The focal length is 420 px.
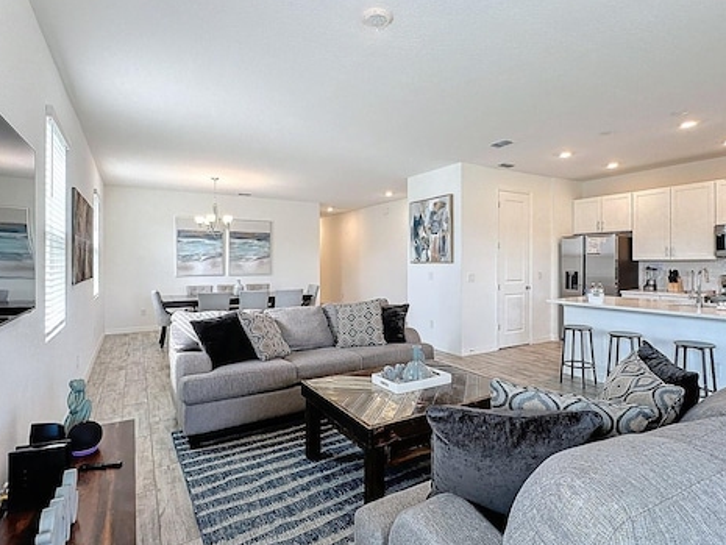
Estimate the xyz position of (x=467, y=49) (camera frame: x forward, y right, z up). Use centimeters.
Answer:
(251, 65, 139)

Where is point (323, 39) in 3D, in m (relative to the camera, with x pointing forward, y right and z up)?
(2.44, -0.22, 1.37)

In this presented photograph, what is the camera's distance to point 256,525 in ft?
6.89

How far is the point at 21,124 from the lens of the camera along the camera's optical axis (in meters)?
2.05

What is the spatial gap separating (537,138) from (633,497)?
4.29 metres

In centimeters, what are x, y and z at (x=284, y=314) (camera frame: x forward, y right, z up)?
(406, -72, -39)

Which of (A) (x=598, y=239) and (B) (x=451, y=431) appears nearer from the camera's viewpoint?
(B) (x=451, y=431)

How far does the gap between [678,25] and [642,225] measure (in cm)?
411

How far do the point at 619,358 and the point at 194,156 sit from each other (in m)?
5.36

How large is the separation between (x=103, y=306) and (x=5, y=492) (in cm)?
636

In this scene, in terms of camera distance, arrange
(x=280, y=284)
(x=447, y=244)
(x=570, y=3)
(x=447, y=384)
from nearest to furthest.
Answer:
(x=570, y=3)
(x=447, y=384)
(x=447, y=244)
(x=280, y=284)

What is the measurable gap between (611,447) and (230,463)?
247 cm

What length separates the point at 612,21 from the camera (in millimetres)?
2160

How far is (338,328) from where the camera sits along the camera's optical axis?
4.05 metres

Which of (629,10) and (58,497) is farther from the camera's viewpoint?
(629,10)

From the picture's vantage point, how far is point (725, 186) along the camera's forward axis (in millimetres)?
4744

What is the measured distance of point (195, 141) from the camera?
4639mm

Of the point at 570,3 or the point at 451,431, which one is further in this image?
the point at 570,3

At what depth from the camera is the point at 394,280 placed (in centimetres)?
879

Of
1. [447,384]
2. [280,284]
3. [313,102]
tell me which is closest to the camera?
[447,384]

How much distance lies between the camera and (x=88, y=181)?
4805 mm

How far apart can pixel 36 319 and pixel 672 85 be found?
432cm

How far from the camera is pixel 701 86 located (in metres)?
2.91
